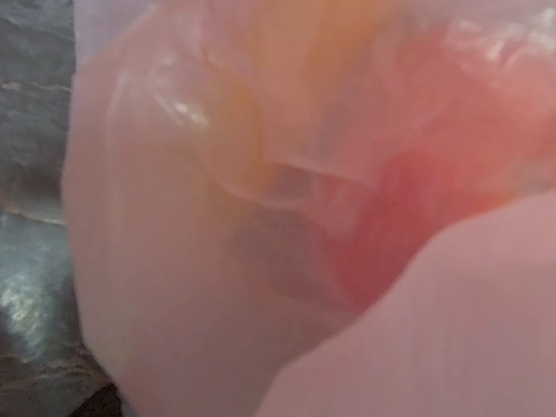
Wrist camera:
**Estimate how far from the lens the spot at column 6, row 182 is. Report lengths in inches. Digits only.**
4.2

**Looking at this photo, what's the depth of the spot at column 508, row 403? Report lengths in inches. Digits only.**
3.3

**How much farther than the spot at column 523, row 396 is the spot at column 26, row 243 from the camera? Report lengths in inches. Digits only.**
1.0

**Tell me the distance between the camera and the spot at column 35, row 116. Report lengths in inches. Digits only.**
4.2

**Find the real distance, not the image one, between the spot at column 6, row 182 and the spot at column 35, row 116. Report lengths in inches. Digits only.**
0.7

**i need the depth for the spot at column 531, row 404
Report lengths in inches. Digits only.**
3.2

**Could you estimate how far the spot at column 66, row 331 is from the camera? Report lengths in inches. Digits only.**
4.4

